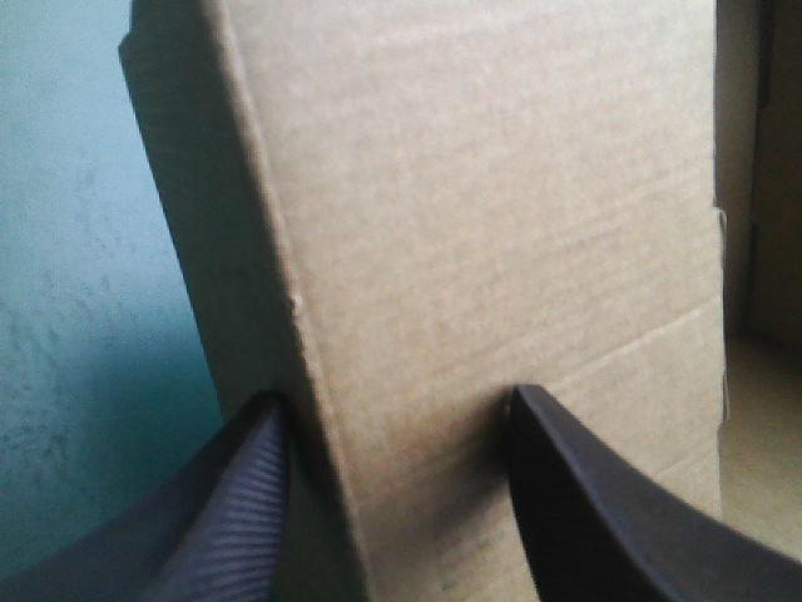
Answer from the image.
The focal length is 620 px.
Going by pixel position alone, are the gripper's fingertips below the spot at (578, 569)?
No.
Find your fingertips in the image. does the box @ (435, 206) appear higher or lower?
The box @ (435, 206) is higher in the image.
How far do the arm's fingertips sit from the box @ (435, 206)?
It's 4.5 centimetres.
